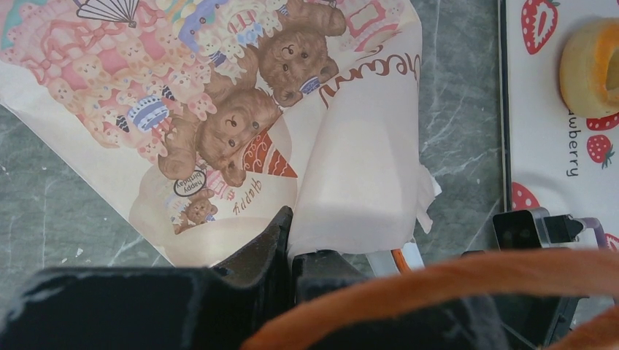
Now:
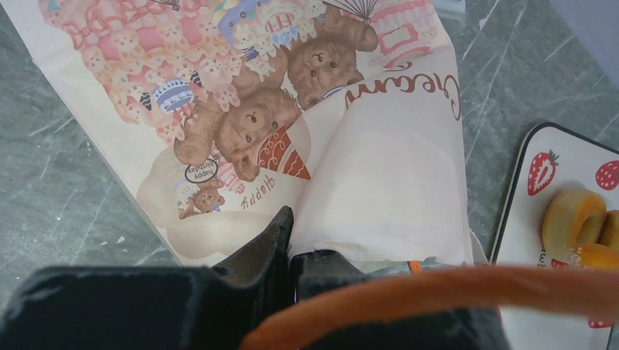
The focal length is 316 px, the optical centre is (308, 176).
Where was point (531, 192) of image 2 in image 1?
[532, 50]
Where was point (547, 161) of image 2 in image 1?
[542, 5]
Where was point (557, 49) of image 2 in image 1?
out of view
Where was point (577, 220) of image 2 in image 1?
[599, 60]
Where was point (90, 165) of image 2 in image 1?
[18, 189]
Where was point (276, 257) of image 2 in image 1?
on the gripper
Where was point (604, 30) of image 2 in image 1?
out of view
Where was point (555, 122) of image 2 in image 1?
out of view
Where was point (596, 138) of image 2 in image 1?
out of view
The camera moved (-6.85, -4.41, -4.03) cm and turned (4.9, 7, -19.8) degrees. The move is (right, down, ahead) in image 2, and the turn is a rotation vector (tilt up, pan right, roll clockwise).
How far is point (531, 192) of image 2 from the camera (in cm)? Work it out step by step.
Same point in image 1: (532, 50)
Lens distortion: small
With the camera's turn undone = (532, 50) rotated by (-4.9, -7, 19.8) degrees = (497, 156)
Disparity in y = 156 - 192 = -36 px
Pixels from centre = 156 - 176 = -20 px
Depth = (focal length * move down - pixels from centre * move ahead) / disparity = (316 * (-4.41) - (-20) * (-4.03)) / (-36) = (-1393.56 - 80.6) / (-36) = -1474.16 / (-36) = 40.9 cm
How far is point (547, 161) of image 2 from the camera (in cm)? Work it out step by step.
Same point in image 1: (542, 5)
Lens distortion: small
With the camera's turn undone = (542, 5) rotated by (-4.9, -7, 19.8) degrees = (515, 122)
Disparity in y = 122 - 161 = -39 px
Pixels from centre = 122 - 176 = -54 px
Depth = (focal length * move down - pixels from centre * move ahead) / disparity = (316 * (-4.41) - (-54) * (-4.03)) / (-39) = (-1393.56 - 217.62) / (-39) = -1611.18 / (-39) = 41.3 cm
